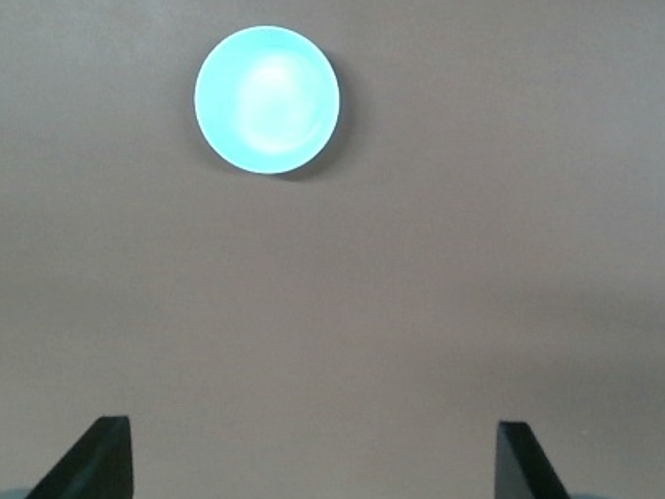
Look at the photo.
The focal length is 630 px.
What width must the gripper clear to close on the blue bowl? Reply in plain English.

roughly 4.7 inches

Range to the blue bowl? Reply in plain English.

Depth: 21.5 inches.

